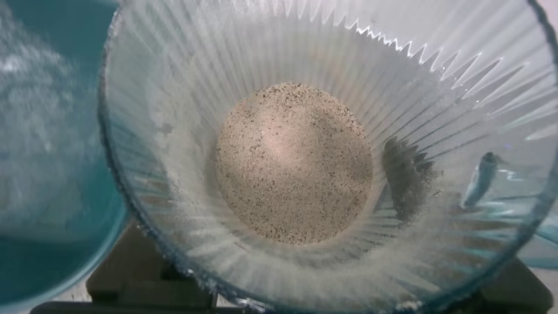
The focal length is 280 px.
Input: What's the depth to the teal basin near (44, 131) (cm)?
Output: About 24.6 centimetres
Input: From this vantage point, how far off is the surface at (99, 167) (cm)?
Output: About 24.7 centimetres
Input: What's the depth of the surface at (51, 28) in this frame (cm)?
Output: About 23.0 centimetres
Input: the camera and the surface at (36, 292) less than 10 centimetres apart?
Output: Nope
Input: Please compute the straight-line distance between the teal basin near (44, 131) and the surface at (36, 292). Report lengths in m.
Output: About 0.152 metres
